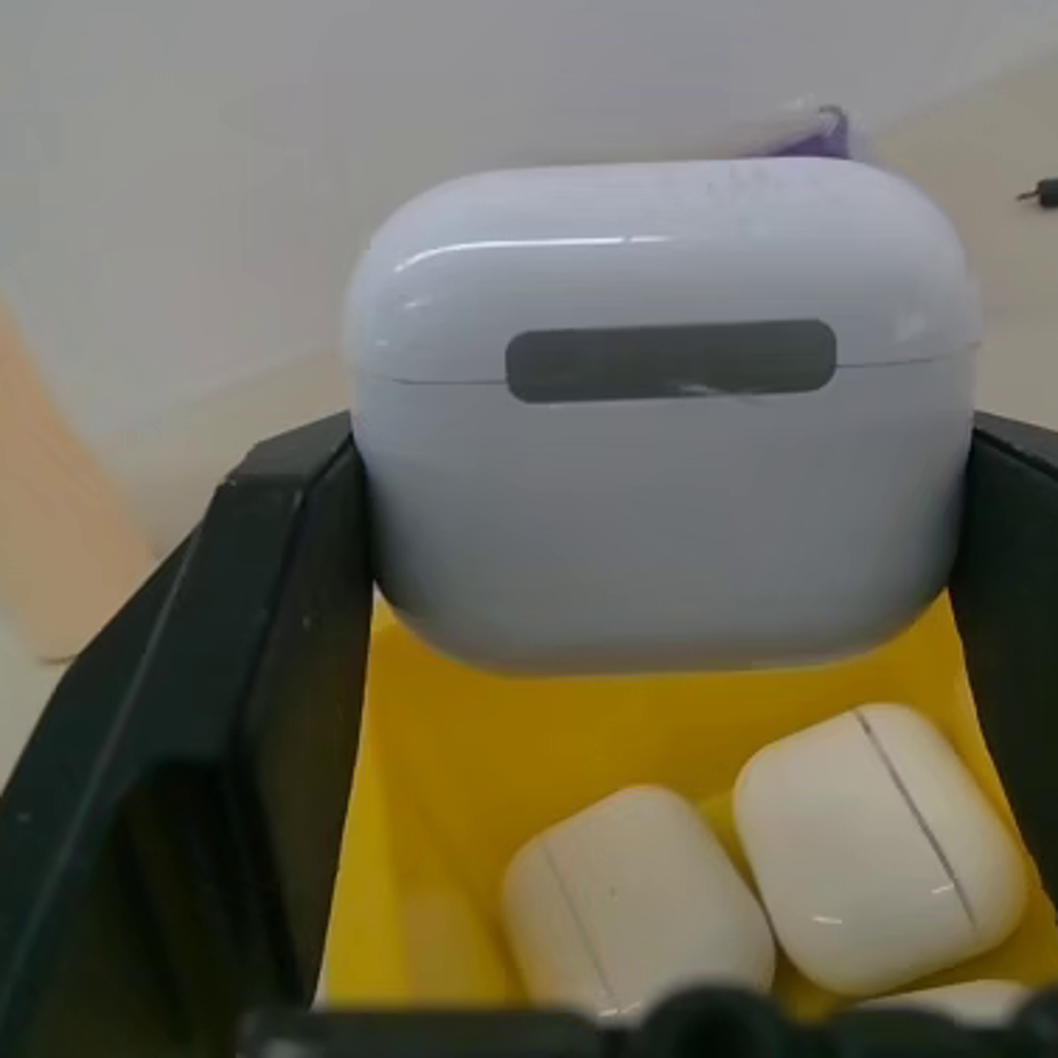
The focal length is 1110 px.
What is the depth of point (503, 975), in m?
0.188
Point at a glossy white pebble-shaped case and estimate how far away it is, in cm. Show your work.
Position in the image: (882, 860)
Edges: (826, 721), (930, 973)
Size in the image = sqrt((930 - 826)**2 + (973 - 721)**2) = 273 px
True size ~ 4.5 cm
Depth = focal length * true size / size in the image = 1110 * 4.5 / 273 = 18.3 cm
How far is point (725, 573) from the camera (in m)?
0.087
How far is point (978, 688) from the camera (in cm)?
8.8
